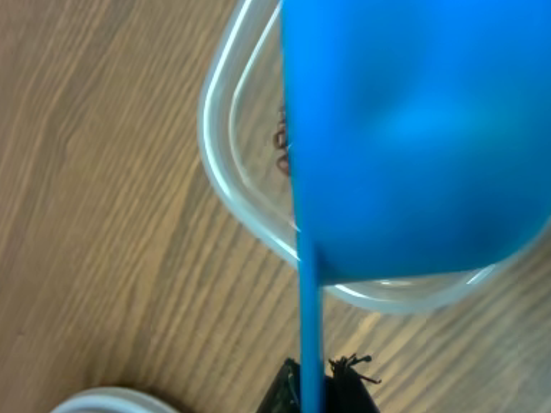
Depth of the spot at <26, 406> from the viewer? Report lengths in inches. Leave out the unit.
13.4

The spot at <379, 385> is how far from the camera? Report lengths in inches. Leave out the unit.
8.9

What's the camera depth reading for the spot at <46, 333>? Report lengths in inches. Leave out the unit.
12.7

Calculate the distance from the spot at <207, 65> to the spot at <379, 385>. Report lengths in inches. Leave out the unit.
7.3

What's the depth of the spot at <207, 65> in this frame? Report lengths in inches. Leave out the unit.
9.7

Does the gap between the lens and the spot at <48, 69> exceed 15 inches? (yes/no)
No

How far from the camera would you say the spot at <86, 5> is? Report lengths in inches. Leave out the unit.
10.8

